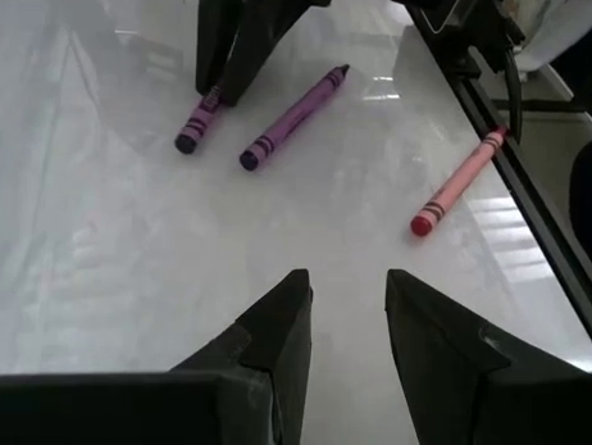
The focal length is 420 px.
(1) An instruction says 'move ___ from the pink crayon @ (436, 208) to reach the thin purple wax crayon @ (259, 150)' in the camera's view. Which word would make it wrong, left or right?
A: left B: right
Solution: B
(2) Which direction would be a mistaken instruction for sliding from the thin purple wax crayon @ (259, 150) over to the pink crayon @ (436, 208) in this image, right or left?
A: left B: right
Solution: A
